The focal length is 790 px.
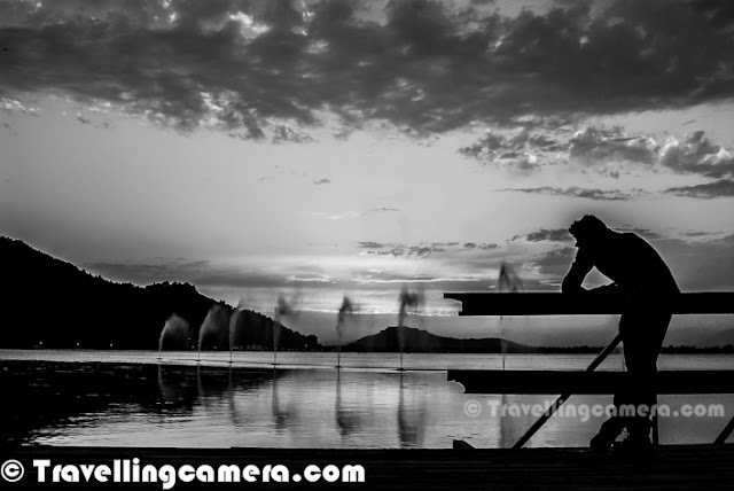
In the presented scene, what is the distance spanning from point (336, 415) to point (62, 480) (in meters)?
24.3

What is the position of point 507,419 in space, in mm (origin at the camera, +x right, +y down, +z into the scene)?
(5399, 6678, 30203)

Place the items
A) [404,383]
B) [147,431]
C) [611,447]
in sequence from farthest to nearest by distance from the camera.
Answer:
[404,383] > [147,431] > [611,447]

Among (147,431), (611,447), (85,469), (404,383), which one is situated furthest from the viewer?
(404,383)

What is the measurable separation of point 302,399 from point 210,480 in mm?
32341

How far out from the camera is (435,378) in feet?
232

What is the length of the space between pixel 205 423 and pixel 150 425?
171cm

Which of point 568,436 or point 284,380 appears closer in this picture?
point 568,436

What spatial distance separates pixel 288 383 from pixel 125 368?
30.7m

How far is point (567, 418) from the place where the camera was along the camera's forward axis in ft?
111

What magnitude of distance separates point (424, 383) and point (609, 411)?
53056 millimetres

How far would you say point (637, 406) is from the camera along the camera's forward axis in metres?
5.45

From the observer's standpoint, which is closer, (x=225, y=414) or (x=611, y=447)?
(x=611, y=447)

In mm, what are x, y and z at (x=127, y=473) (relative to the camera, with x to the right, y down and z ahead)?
(-1447, 1377, 4754)

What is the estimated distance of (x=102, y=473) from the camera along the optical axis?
4.83 metres

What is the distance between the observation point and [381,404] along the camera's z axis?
3472 cm

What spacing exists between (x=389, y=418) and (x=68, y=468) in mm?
23569

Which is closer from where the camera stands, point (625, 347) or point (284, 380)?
point (625, 347)

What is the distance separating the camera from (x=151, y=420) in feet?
79.1

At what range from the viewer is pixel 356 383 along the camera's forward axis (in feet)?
186

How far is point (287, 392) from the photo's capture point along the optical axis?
41.6m

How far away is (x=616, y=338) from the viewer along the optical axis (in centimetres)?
648

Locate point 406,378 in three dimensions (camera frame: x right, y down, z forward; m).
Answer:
(3.53, 11.81, 70.06)
